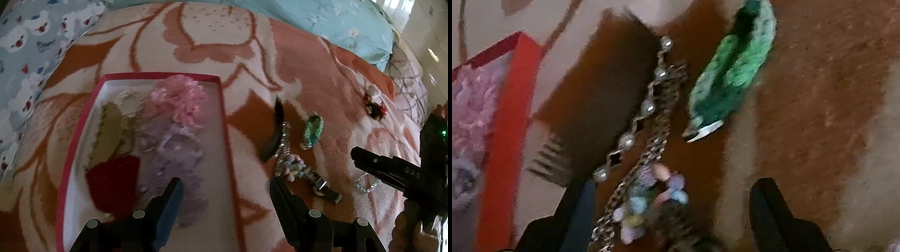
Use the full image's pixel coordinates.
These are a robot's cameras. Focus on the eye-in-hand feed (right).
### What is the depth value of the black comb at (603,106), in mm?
About 272 millimeters

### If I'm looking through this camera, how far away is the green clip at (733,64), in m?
About 0.208 meters

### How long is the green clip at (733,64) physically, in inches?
About 3.5 inches

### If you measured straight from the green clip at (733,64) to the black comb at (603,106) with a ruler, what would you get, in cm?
About 10.5 centimeters

